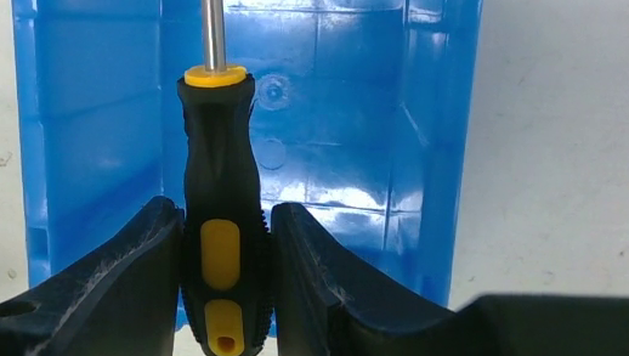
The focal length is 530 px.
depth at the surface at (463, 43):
0.157 m
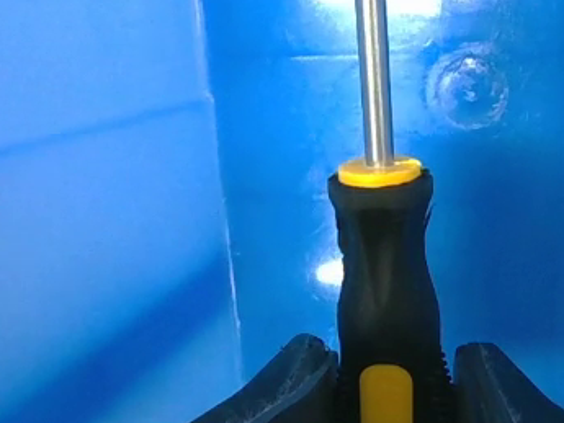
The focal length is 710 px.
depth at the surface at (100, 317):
0.141 m
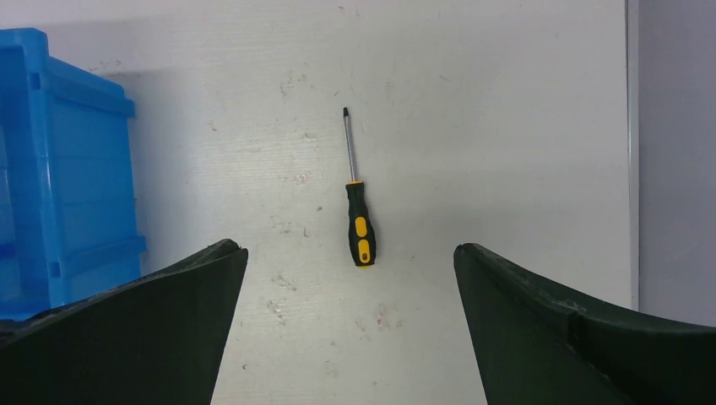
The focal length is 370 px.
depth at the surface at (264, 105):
0.365 m
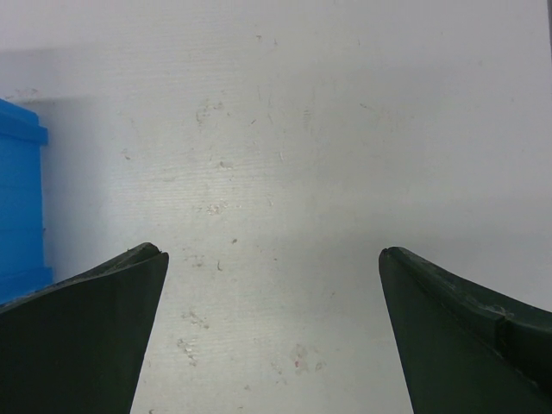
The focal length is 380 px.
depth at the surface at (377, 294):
0.354 m
